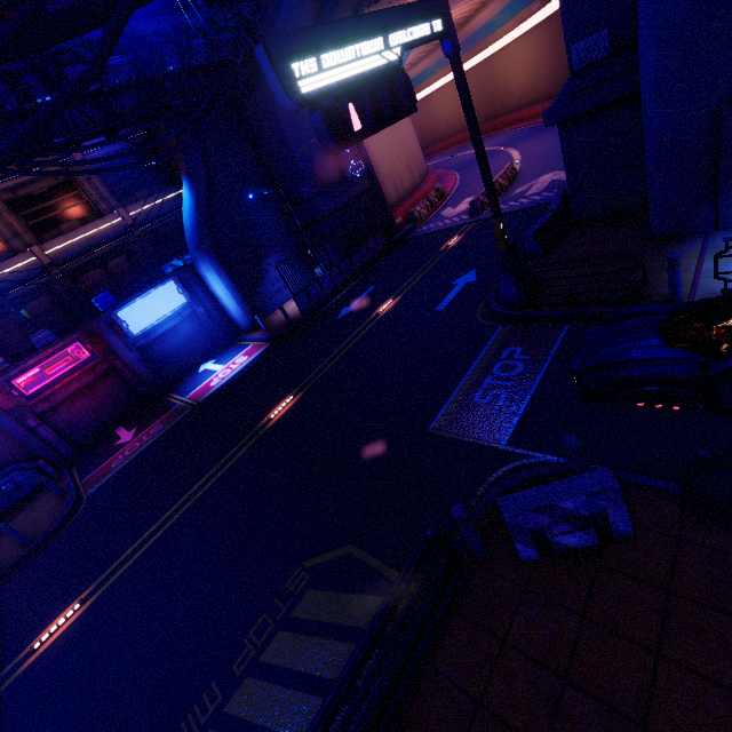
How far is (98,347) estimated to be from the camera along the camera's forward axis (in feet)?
59.7

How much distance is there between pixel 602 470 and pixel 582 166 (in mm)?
11599

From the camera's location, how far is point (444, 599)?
512 cm

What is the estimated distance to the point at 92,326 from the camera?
17719 mm

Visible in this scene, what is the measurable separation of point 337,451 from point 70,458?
1613cm

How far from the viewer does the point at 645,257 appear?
9.73 m

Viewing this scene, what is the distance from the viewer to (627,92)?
10203mm

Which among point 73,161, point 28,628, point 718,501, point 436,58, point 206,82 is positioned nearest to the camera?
point 718,501

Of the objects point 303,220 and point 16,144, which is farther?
point 303,220

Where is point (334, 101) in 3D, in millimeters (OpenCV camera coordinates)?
(-507, -4267, 5898)

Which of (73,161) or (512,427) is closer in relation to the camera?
(512,427)

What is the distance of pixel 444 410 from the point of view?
28.6 feet

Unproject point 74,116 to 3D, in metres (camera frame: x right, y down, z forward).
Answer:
(-10.67, -9.16, 13.42)

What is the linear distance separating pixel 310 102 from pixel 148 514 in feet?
37.3

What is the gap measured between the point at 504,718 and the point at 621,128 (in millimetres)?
14372

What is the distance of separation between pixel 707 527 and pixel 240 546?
8.10m

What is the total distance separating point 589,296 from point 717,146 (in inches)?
163

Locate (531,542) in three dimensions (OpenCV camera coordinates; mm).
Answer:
(2231, 2386, 4941)

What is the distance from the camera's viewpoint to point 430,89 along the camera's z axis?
52938 millimetres

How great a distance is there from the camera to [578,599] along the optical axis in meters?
4.53

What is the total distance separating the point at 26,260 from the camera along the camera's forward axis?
65.1 ft

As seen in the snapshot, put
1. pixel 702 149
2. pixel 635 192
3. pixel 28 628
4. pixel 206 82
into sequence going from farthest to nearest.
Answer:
pixel 206 82 > pixel 635 192 > pixel 28 628 > pixel 702 149

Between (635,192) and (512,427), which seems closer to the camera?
(512,427)
